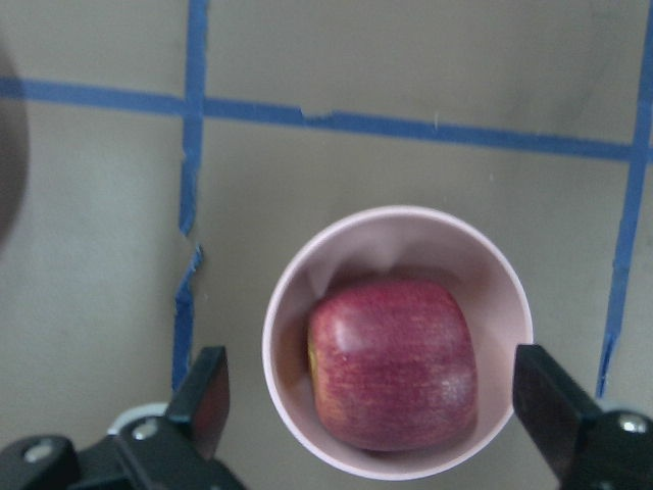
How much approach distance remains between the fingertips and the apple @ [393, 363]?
Around 4.5 cm
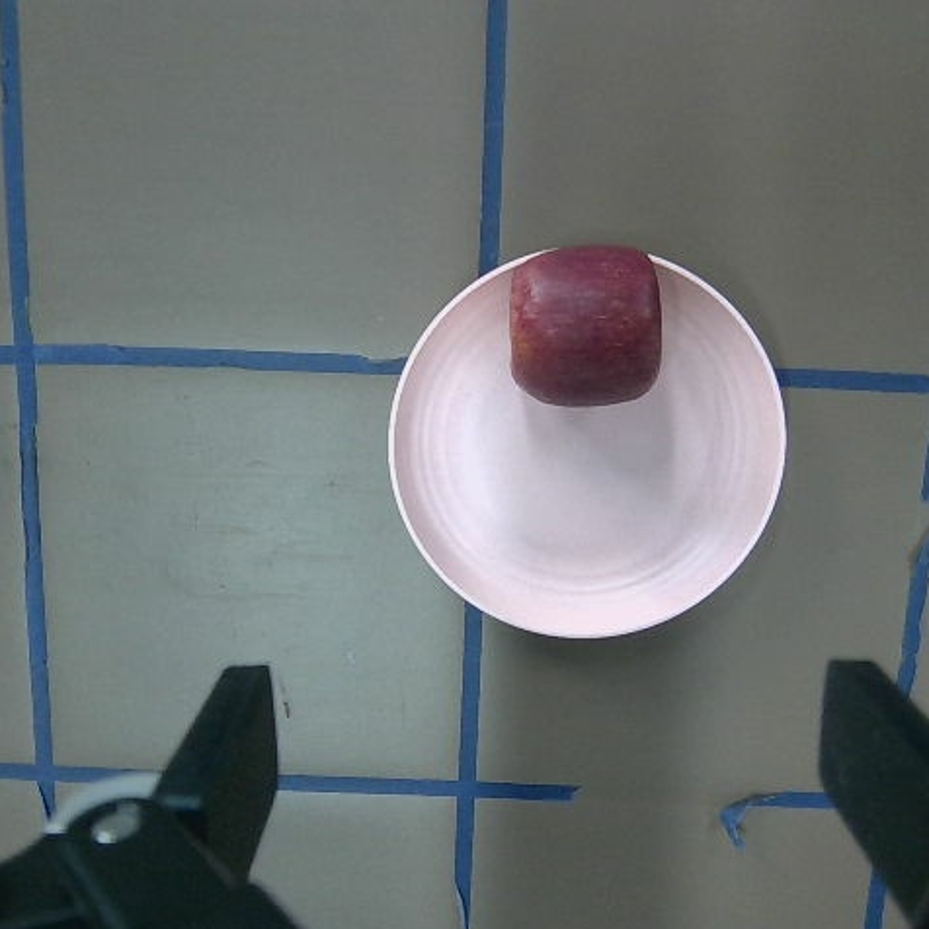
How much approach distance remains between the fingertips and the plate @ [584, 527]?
Around 31.6 cm
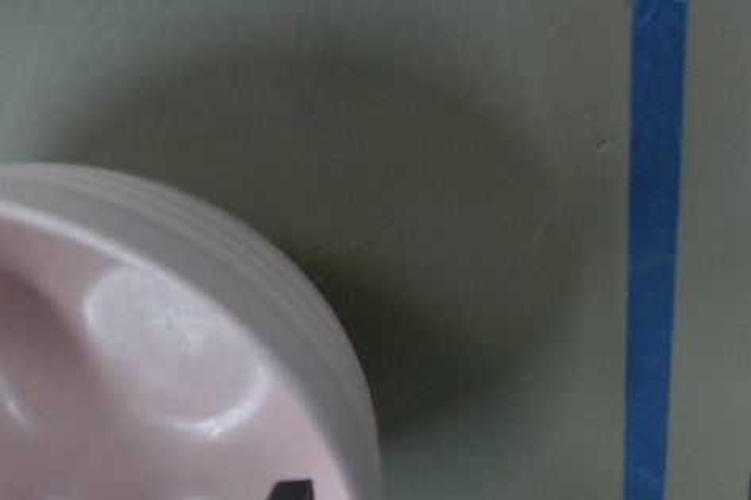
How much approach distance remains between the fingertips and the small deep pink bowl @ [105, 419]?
Around 1.6 cm
